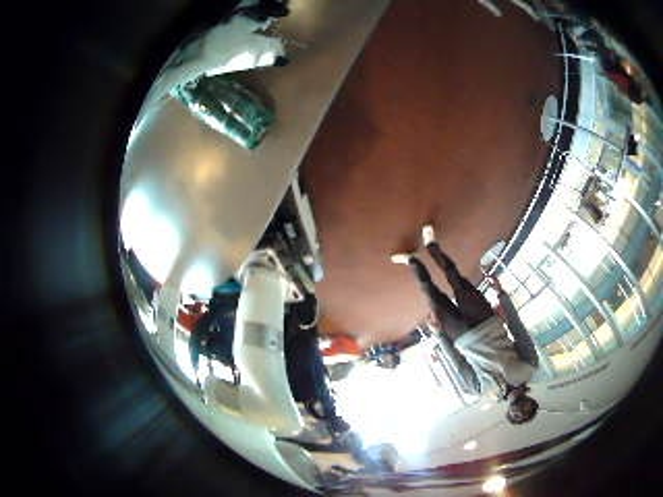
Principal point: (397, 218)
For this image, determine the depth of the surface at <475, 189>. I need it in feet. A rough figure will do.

~4 feet

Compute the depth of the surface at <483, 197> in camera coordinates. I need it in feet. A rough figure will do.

~5 feet

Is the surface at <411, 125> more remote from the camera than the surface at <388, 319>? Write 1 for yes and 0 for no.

0

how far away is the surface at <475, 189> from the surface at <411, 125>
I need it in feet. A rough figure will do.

~3 feet

